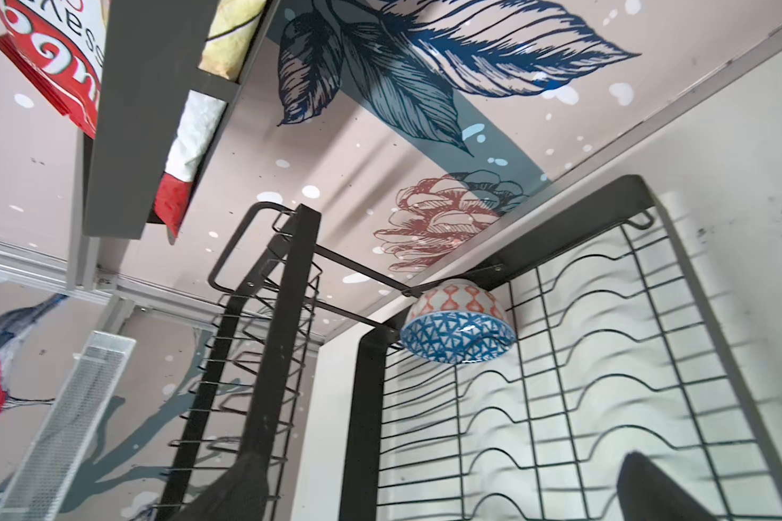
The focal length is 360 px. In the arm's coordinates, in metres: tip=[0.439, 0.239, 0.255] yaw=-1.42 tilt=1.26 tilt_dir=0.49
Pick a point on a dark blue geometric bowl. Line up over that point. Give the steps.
Dark blue geometric bowl: pixel (456, 323)
Spot straight below the gripper: (710, 514)
Offset right in the image ≈ -0.152 m
Offset up in the image ≈ 0.164 m
Image right, in the arm's axes = (cos(yaw), sin(yaw)) = (cos(-1.42), sin(-1.42)) = (0.150, -0.989)
Image up, in the arm's axes = (-sin(yaw), cos(yaw)) = (0.989, 0.150)
Move = offset right × image right + offset up × image up = -0.152 × (0.150, -0.989) + 0.164 × (0.989, 0.150) = (0.139, 0.175) m
New position = tip + move = (0.439, 0.239) + (0.139, 0.175) = (0.578, 0.414) m
Length of the move = √(0.139² + 0.175²) = 0.223 m
Lined up before moving (within 0.02 m)? 0.223 ≥ 0.02, so no
